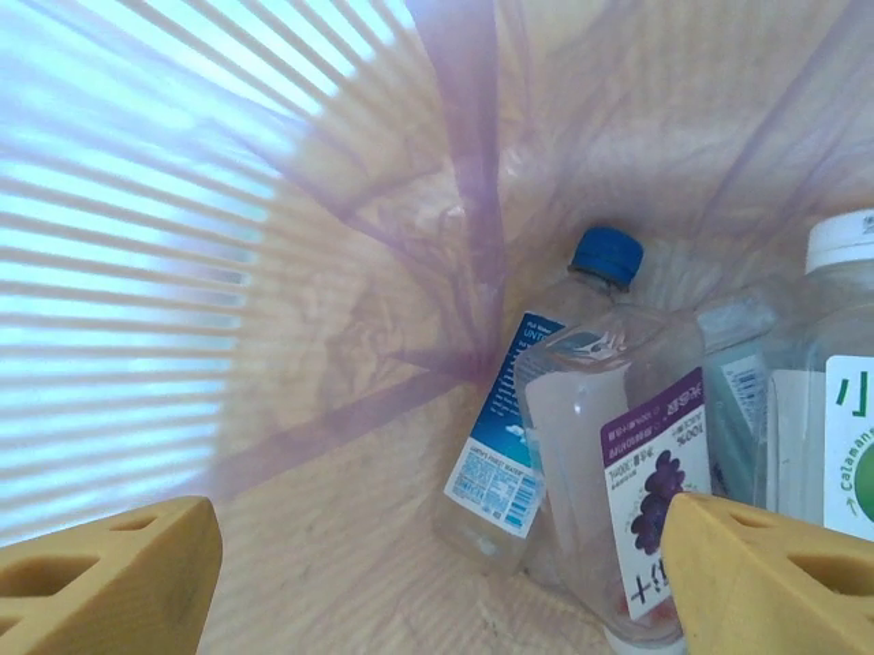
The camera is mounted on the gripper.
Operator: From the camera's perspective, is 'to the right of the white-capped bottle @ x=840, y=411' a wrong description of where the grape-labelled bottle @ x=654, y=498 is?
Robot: Yes.
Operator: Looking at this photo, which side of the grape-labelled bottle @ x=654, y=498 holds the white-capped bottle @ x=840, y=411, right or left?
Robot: Right.
